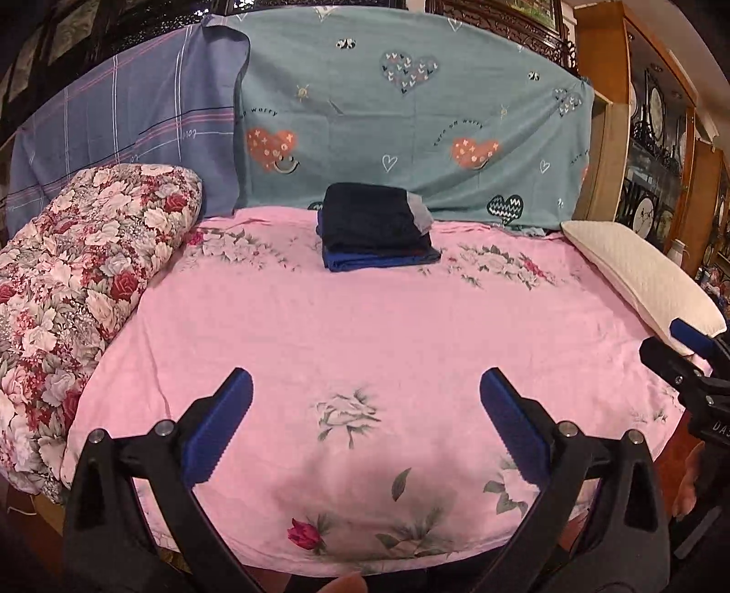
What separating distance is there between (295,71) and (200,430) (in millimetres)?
811

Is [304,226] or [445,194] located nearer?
[304,226]

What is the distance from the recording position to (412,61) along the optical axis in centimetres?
57.6

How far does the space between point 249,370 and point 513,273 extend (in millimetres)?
611

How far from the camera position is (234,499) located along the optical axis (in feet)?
0.600

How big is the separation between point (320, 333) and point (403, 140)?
1.943 ft

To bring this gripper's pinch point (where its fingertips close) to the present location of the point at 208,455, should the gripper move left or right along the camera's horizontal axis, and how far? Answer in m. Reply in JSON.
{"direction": "left", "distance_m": 0.048}

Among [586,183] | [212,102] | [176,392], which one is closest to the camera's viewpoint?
[176,392]

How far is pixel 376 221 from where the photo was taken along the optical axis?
0.546 m

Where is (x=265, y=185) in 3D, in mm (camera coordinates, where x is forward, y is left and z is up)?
(757, 295, 311)

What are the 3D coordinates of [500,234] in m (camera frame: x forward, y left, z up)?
(0.792, -0.422, 0.175)

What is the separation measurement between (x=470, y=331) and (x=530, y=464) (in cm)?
39.4

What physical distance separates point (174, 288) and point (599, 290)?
1094 mm

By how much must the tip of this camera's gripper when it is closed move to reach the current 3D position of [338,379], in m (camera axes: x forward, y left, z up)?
(0.208, 0.033, -0.077)

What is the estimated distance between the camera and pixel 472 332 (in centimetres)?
43.3

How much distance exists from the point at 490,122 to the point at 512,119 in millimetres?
88

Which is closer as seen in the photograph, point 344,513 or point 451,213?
point 344,513

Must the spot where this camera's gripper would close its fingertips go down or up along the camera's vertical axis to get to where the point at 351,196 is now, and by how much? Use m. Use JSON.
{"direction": "up", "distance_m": 0.232}

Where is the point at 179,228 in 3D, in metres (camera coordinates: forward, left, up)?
(0.562, 0.447, 0.149)

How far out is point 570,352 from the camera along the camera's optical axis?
396mm

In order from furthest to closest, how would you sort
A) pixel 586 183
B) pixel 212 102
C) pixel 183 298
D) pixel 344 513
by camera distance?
pixel 586 183, pixel 212 102, pixel 183 298, pixel 344 513

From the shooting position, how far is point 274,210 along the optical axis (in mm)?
725

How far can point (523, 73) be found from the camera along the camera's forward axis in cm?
58.6

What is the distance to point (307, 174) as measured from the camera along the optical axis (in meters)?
0.741

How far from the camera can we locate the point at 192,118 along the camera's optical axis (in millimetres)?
578

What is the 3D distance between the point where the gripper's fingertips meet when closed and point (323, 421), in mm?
192
